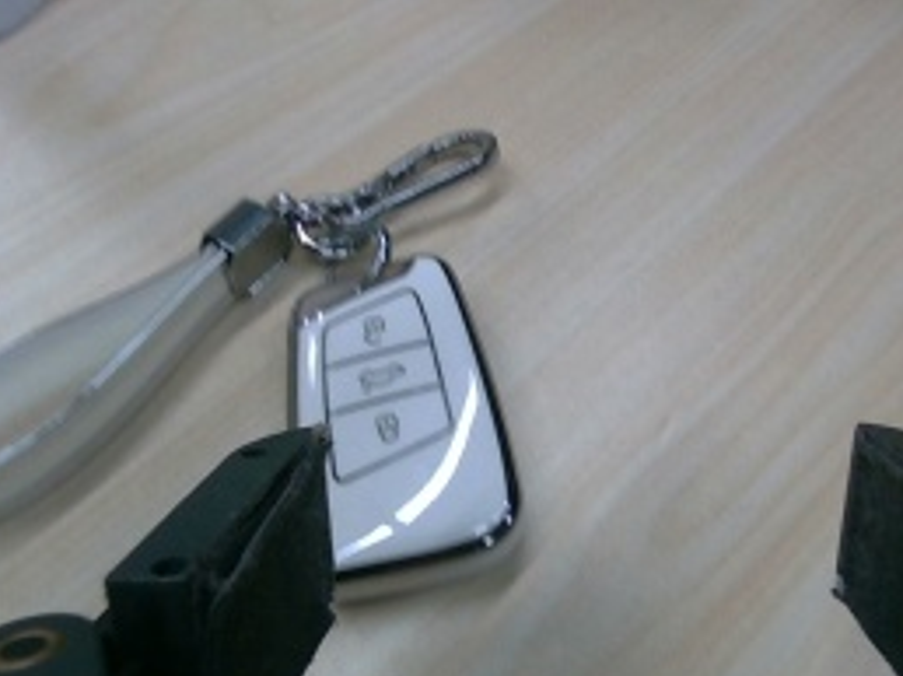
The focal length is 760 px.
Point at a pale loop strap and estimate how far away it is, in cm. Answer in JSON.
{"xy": [1, 432], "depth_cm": 14.0}
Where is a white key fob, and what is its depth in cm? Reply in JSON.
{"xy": [390, 383], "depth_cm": 14.4}
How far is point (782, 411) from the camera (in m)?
0.161
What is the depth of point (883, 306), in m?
0.176
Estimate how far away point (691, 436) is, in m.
0.158
